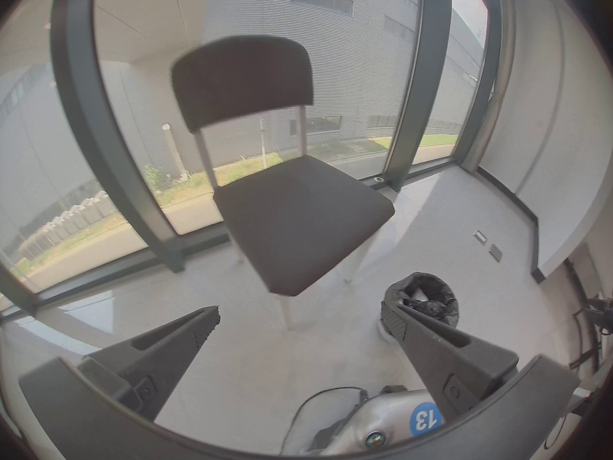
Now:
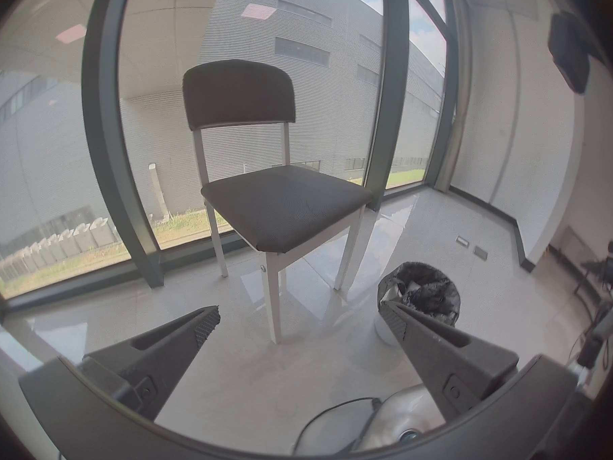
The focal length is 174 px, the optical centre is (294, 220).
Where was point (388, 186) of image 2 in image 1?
[414, 162]
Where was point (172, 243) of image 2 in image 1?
[190, 224]
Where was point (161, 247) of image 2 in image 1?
[179, 231]
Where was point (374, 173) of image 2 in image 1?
[400, 149]
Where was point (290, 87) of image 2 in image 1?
[306, 61]
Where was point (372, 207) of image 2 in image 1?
[393, 186]
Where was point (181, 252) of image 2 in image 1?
[201, 236]
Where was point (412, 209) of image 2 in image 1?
[434, 191]
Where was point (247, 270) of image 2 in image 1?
hidden
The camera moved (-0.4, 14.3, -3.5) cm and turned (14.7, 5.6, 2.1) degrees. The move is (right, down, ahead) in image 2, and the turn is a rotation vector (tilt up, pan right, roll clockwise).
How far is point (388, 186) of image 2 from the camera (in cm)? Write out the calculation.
Same point in image 1: (414, 162)
Lens distortion: too large to triangulate
Estimated depth: about 158.4 cm
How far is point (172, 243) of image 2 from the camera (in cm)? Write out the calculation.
Same point in image 1: (190, 224)
Lens distortion: too large to triangulate
Estimated depth: about 73.7 cm
